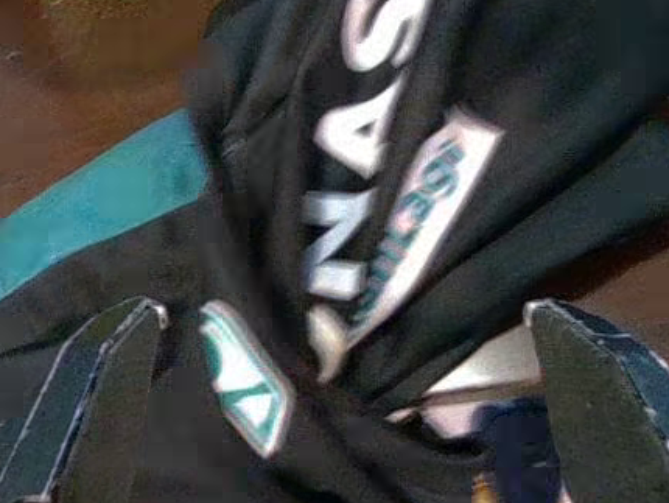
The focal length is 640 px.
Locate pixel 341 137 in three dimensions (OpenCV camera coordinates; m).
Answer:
(0.001, -0.037, 0.203)

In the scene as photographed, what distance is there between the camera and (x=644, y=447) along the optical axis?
0.257 feet

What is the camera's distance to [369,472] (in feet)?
0.636

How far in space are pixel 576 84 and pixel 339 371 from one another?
11.4 cm

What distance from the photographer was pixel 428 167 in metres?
0.199

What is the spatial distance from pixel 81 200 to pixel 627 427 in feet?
0.750

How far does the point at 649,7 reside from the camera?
7.89 inches

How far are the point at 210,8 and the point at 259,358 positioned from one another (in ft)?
0.620

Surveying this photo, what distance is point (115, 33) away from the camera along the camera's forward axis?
320 mm

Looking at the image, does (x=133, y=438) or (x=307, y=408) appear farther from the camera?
(x=307, y=408)

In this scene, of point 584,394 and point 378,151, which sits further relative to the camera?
point 378,151

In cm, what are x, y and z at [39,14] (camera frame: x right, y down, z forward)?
(-17.2, -13.8, 35.3)

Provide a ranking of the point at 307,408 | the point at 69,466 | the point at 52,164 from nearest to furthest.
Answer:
1. the point at 69,466
2. the point at 307,408
3. the point at 52,164

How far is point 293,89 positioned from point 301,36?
0.020 metres

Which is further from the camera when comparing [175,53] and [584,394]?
[175,53]

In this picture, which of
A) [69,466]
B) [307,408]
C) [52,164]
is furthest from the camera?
[52,164]

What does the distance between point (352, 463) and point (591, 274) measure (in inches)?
3.75

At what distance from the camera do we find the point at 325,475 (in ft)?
0.626

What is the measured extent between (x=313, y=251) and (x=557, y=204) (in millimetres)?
77

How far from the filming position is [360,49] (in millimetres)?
202

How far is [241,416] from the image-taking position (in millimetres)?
195

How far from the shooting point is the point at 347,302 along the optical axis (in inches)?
7.88

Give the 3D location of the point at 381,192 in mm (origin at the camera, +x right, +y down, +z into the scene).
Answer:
(14, -18, 197)
